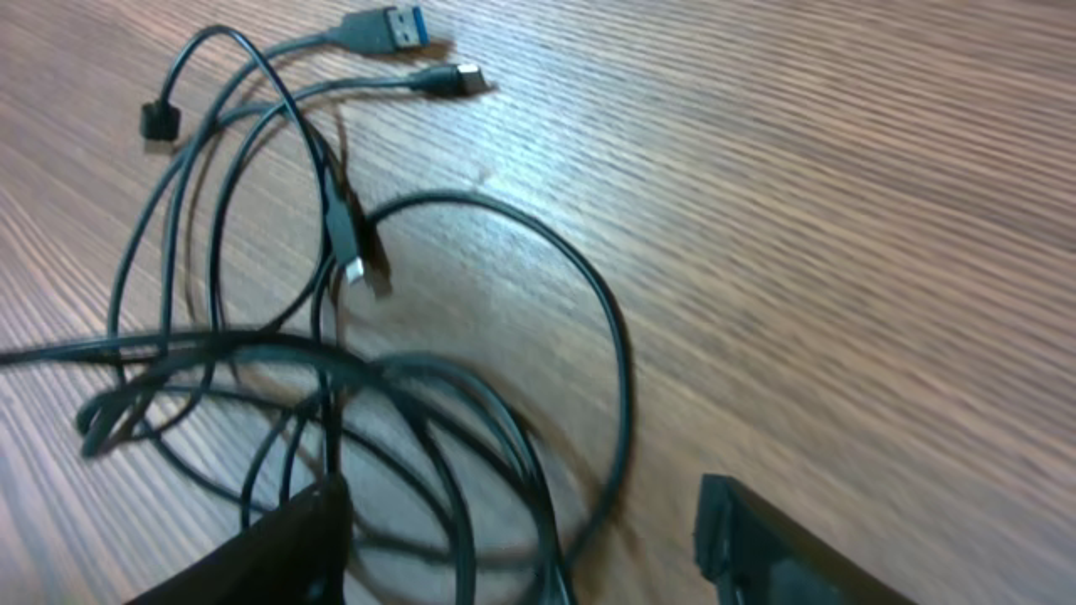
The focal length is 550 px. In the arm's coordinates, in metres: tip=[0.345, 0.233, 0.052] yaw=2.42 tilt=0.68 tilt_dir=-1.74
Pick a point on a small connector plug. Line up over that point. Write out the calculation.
Small connector plug: at (443, 81)
Going straight down, the gripper lands at: (621, 454)
Offset right in the image: about -0.060 m
Offset up in the image: about 0.123 m
Image right, in the arm's axes = (cos(yaw), sin(yaw)) = (cos(2.42), sin(2.42)) = (-0.751, 0.661)
Image up, in the arm's axes = (-sin(yaw), cos(yaw)) = (-0.661, -0.751)
Move = offset right * image right + offset up * image up = -0.060 * (-0.751, 0.661) + 0.123 * (-0.661, -0.751) = (-0.036, -0.132) m
Target = tip + move = (0.345, 0.233) + (-0.036, -0.132) = (0.309, 0.101) m
Distance to move = sqrt((-0.036)^2 + (-0.132)^2) = 0.137 m
Lined up before the move (within 0.02 m)? 0.137 >= 0.02, so no
